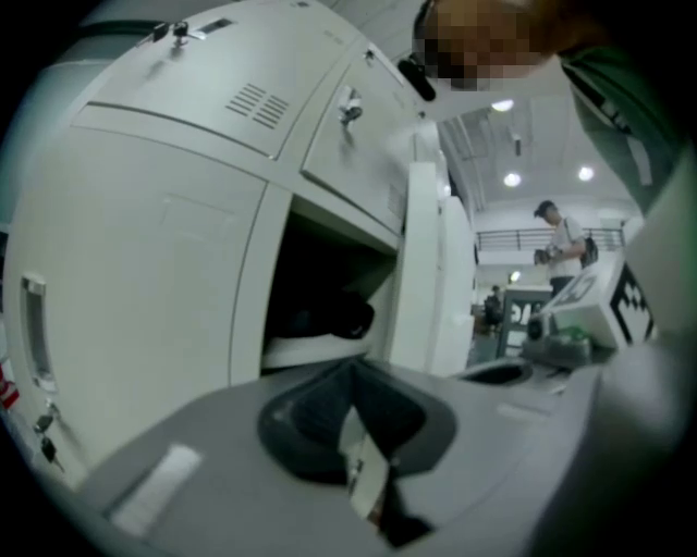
[request] i need the depth for point (235, 166)
(Unit: centimetres) Roughly is fine. Number only.
[reply] 12
[request] i need the depth for point (239, 280)
(Unit: centimetres) Roughly is fine. Number only.
[reply] 14
[request] i need the depth for point (241, 309)
(Unit: centimetres) Roughly is fine. Number only.
[reply] 14
